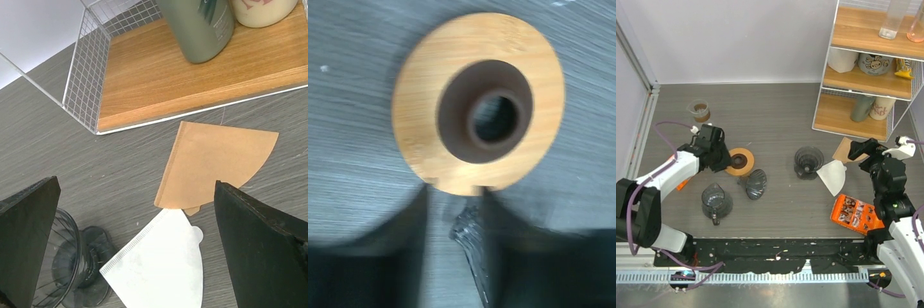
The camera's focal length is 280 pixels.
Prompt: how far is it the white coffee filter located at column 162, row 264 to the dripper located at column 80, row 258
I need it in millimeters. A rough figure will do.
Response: ~89 millimetres

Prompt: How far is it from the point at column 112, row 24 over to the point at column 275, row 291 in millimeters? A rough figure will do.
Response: ~492 millimetres

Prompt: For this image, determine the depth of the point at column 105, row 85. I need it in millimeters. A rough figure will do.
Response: ~448 millimetres

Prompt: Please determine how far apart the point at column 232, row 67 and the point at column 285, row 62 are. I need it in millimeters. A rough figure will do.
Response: ~59 millimetres

